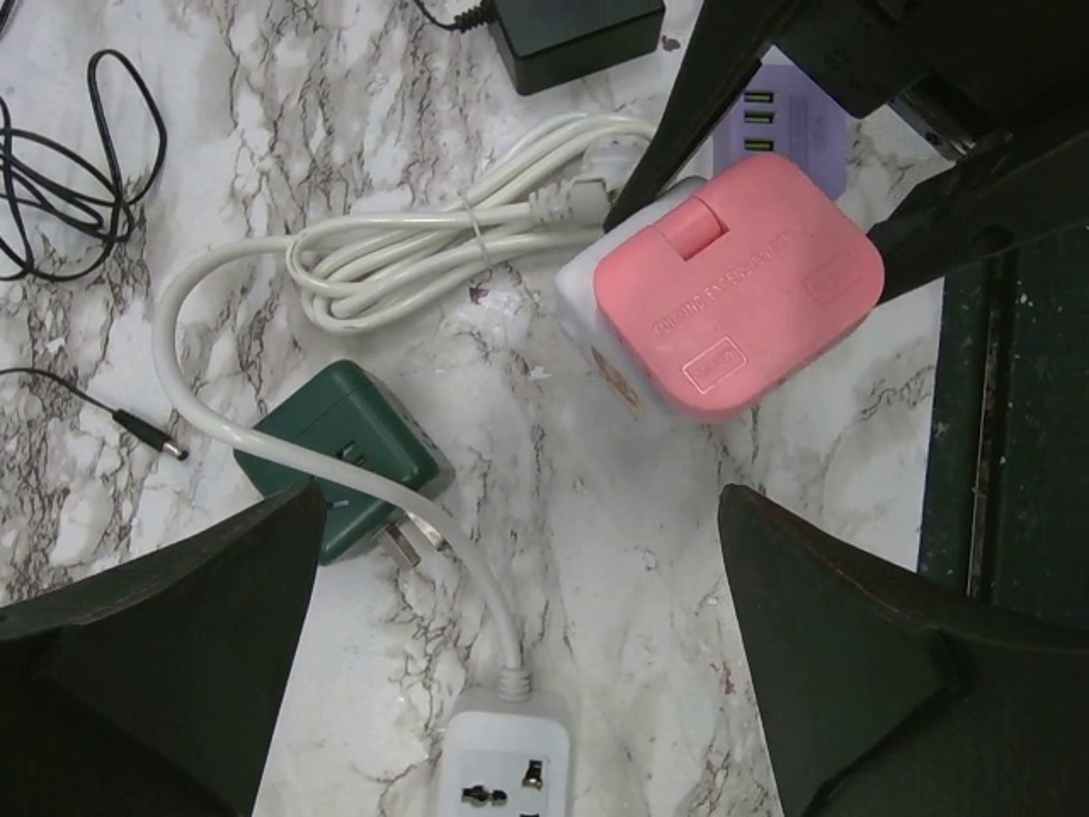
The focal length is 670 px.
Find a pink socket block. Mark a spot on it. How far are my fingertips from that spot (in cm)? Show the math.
Where the fingertips would meet: at (519, 501), depth ≈ 14.9 cm
Pink socket block: at (732, 293), depth ≈ 17.5 cm
Forward = object depth - fingertip depth = 17.5 - 14.9 = 2.6 cm
Right of the fingertips ≈ 5.5 cm
Down from the fingertips ≈ -5.1 cm
Total distance = √(forward² + right² + down²) = √(2.6² + 5.5² + (-5.1)²) = 7.9 cm
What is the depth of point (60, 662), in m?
0.069
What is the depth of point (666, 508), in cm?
29.2
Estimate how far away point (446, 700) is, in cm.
28.3
